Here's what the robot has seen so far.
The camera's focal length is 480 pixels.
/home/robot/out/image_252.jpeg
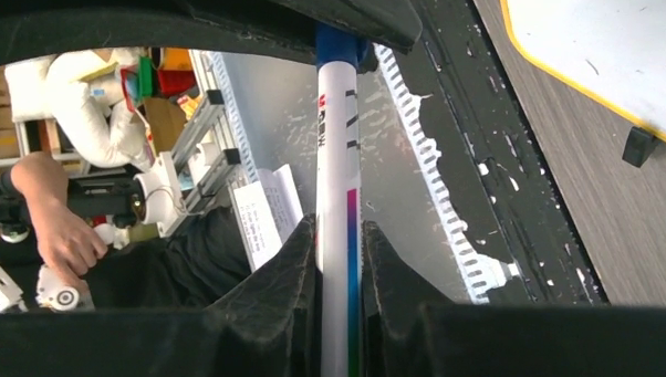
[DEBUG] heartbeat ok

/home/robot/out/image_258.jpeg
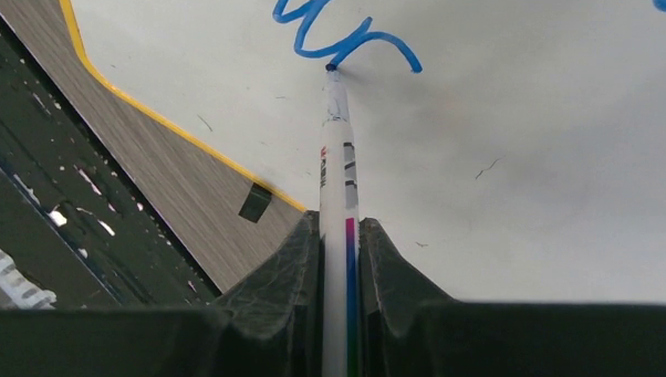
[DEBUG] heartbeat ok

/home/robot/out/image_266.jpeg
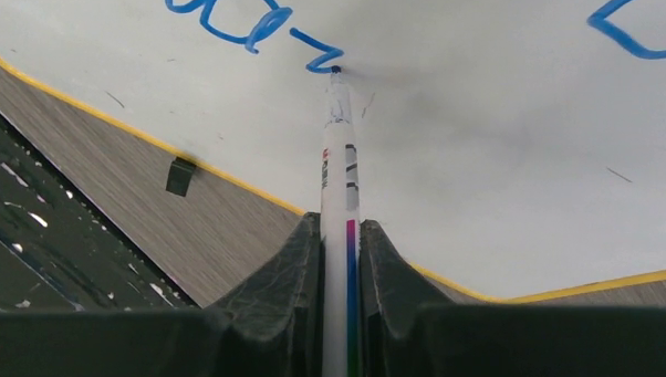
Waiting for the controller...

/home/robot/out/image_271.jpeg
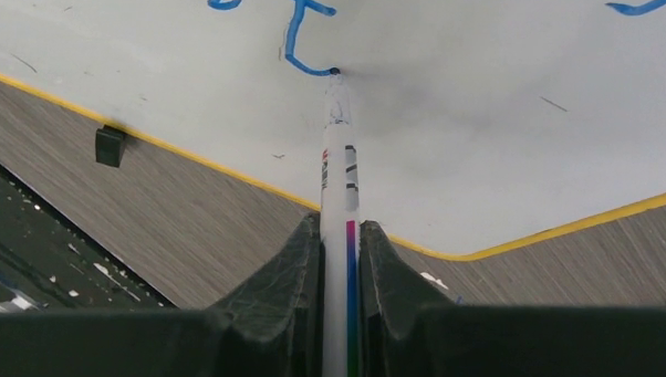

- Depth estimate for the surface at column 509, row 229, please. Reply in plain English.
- It's roughly 0.241 metres from the lens.
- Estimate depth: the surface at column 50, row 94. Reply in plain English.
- Maybe 0.261 metres.
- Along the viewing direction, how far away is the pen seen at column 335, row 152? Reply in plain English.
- It's 0.134 metres away.
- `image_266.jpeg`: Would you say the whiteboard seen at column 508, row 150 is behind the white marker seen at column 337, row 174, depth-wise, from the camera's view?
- yes
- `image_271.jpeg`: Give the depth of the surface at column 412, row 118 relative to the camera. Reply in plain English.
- Close to 0.180 metres.
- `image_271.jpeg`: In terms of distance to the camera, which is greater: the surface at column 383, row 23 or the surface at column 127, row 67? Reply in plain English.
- I think the surface at column 127, row 67.
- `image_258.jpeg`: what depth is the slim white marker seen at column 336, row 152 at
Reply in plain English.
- I'd estimate 0.133 metres.
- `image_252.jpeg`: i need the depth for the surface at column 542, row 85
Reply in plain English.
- 0.381 metres.
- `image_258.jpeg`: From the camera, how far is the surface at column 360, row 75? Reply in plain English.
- Somewhere near 0.164 metres.
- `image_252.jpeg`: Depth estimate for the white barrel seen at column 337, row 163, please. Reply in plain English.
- Depth: 0.108 metres.
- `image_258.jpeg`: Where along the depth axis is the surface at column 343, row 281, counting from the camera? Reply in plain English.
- Close to 0.106 metres.
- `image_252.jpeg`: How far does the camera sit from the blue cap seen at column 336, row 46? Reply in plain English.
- Roughly 0.123 metres from the viewpoint.
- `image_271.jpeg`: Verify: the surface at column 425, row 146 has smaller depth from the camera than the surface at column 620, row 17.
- no
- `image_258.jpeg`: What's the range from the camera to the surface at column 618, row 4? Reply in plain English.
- I'd estimate 0.101 metres.
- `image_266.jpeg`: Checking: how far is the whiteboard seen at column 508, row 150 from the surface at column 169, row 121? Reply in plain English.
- roughly 0.175 metres
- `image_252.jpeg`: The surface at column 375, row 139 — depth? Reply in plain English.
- Its depth is about 0.548 metres.
